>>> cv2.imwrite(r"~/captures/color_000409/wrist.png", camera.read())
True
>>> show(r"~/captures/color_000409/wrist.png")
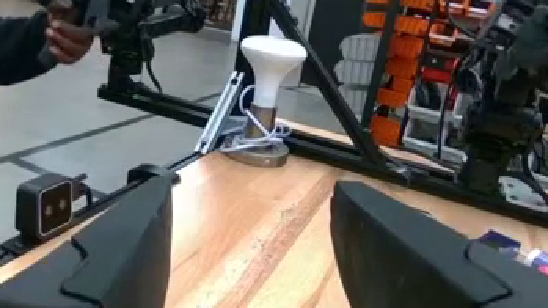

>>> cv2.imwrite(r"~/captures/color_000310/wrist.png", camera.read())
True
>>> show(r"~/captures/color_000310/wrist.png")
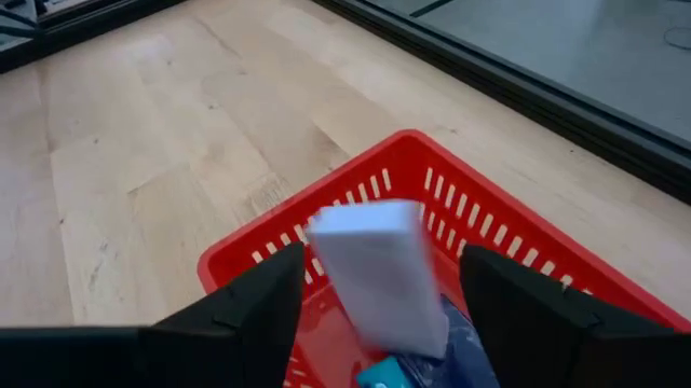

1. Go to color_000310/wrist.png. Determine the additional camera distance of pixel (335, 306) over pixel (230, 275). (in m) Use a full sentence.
Along the optical axis, pixel (335, 306) is offset behind pixel (230, 275) by 0.032m.
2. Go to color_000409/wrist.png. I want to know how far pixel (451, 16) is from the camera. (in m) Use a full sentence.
Pixel (451, 16) sits 2.253m from the camera.
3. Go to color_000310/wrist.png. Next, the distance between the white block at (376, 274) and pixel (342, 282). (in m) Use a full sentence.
The distance separating the white block at (376, 274) and pixel (342, 282) is roughly 0.014m.
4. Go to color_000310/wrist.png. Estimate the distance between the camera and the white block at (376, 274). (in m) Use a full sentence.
From the look of it, the white block at (376, 274) is 0.109m from the camera.
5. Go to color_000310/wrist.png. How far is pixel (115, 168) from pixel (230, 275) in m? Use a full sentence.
The distance of pixel (115, 168) from pixel (230, 275) is about 0.191m.
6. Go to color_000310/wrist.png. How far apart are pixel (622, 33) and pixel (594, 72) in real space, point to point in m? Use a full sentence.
The Euclidean distance from pixel (622, 33) to pixel (594, 72) measures 0.358m.
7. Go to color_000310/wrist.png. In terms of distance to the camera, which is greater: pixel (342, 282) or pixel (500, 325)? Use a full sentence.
Seen from the camera, of pixel (342, 282) and pixel (500, 325) the further one is pixel (342, 282).
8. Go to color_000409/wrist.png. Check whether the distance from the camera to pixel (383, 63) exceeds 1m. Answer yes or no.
yes
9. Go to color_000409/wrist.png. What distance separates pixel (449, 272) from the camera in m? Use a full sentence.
The scene depth at pixel (449, 272) is 0.070m.
